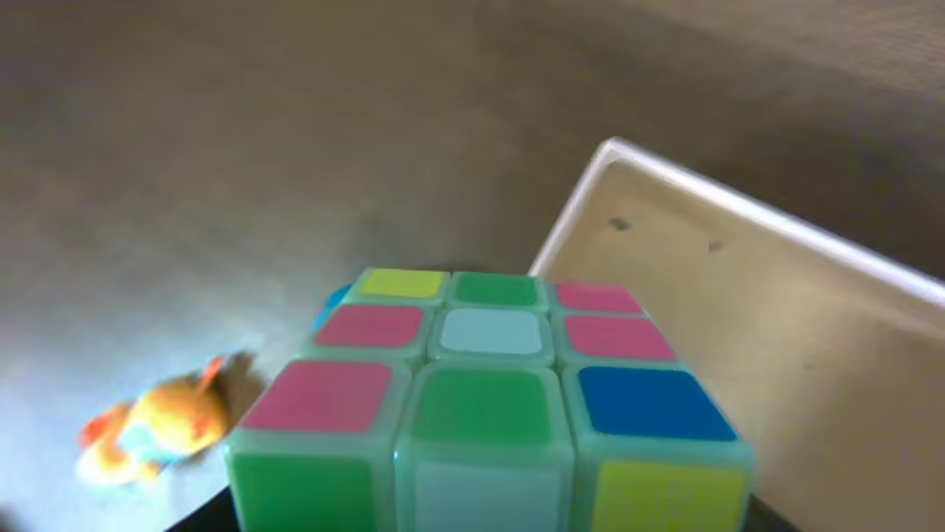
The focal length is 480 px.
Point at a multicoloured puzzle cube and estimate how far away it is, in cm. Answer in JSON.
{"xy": [490, 445], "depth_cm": 5.6}
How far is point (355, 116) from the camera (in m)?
0.32
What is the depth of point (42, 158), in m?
0.43
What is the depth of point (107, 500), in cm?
38.7
